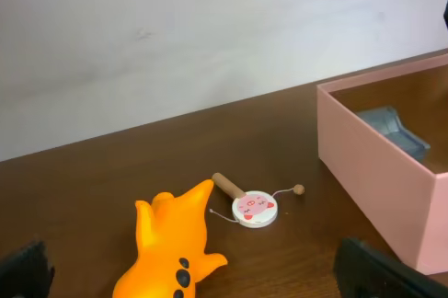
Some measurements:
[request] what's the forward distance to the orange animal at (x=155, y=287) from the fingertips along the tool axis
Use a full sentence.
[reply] The axial distance from the jaws to the orange animal at (x=155, y=287) is 76 mm.
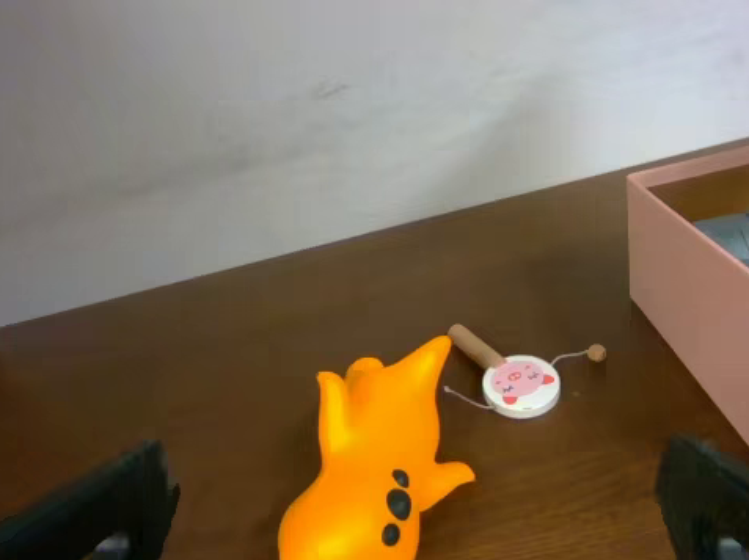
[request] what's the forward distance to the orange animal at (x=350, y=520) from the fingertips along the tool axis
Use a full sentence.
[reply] The axial distance from the jaws to the orange animal at (x=350, y=520) is 76 mm.
